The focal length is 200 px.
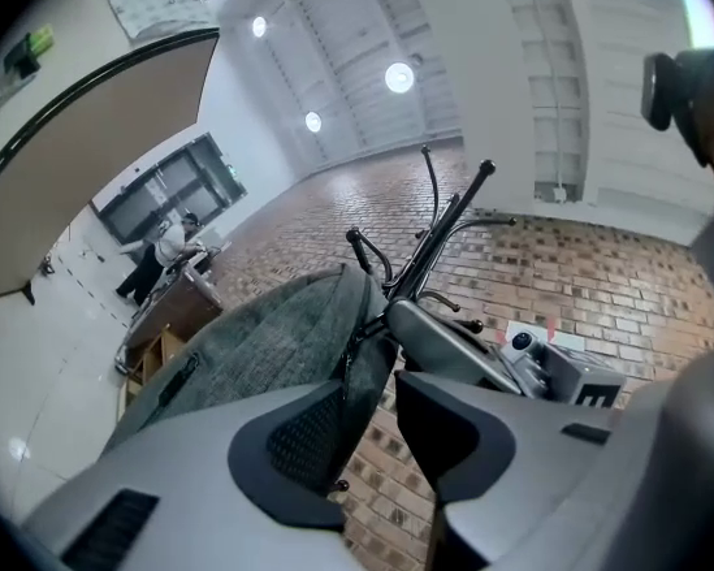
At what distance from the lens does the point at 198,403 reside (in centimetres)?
8.0

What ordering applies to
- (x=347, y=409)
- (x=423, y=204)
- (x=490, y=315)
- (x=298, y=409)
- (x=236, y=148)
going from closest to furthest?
(x=298, y=409), (x=347, y=409), (x=490, y=315), (x=423, y=204), (x=236, y=148)

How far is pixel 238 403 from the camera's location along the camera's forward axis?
71 mm

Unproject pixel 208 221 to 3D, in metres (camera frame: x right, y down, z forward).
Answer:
(-3.119, -1.314, 3.465)

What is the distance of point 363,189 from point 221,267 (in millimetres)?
2138

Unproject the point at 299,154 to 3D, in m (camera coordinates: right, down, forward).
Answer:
(-1.506, -3.389, 4.404)

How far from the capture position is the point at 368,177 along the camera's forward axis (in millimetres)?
2545

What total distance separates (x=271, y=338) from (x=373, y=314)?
0.249 feet

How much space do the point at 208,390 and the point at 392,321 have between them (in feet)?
0.391

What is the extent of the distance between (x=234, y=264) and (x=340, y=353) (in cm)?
258.9

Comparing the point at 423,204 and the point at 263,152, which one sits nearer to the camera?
the point at 423,204

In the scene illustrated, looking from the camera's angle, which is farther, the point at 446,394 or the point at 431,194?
the point at 431,194

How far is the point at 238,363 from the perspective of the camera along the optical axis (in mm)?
96

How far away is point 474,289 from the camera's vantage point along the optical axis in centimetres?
77.0

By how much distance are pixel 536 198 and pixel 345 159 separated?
15.096 feet

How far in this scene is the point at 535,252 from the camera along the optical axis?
73.3 centimetres

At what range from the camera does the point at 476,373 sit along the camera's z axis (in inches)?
3.87

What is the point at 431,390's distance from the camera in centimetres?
8.1

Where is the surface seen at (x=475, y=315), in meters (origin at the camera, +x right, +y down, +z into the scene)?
(0.462, 0.120, 0.690)

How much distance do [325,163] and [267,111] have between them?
2.014m

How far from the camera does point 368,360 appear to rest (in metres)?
0.119

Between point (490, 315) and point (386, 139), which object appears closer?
point (490, 315)

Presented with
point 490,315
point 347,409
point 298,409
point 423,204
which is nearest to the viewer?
point 298,409
